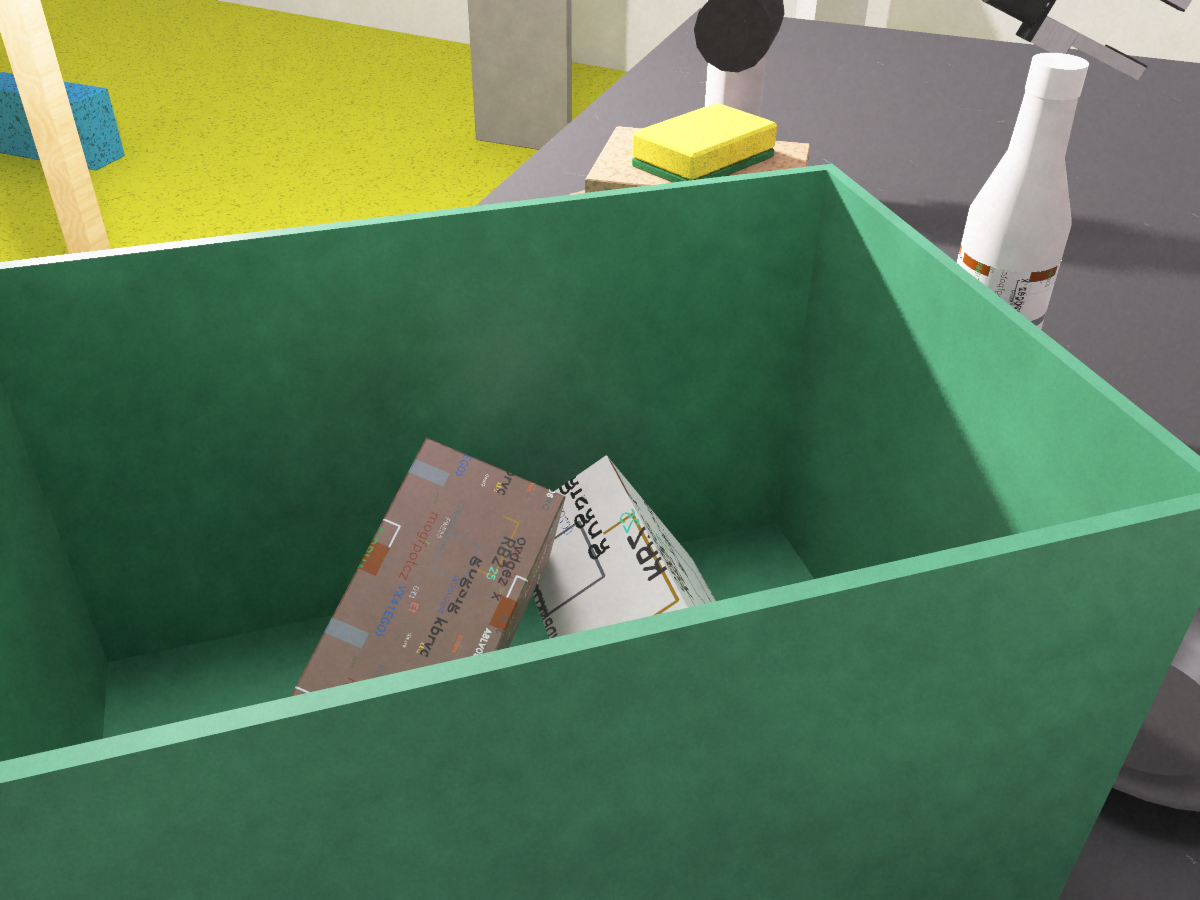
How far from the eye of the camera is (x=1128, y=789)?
0.468m

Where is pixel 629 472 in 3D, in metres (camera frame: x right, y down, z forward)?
(0.016, 0.012, 0.577)

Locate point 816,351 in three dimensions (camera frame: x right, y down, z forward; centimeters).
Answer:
(11.0, -5.0, 54.7)

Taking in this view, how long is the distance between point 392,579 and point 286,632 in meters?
0.190

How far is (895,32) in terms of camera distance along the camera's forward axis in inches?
57.29

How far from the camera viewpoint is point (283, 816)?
26.4cm

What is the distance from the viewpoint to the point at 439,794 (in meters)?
0.278

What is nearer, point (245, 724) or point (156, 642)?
point (245, 724)

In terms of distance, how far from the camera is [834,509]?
559 millimetres

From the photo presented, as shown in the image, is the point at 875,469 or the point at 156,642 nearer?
the point at 875,469

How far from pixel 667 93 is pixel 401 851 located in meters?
1.099

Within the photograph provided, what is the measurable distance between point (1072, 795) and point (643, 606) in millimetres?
171

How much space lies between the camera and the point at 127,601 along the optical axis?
525 millimetres

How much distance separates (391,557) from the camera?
40.1cm

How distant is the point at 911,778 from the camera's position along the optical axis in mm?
347

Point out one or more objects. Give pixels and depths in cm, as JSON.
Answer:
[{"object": "sponge", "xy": [703, 144], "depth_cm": 69.5}]

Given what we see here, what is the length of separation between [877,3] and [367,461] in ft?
11.527

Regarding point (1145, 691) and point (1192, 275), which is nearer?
point (1145, 691)
